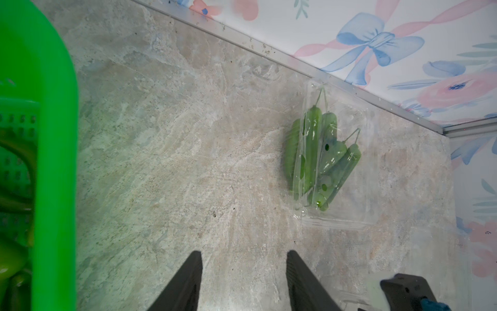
| the container at (38, 86) left/right from fingers | 11.2 centimetres left. |
| the container at (38, 86) ahead of fingertips along the approach axis | 3.8 centimetres. |
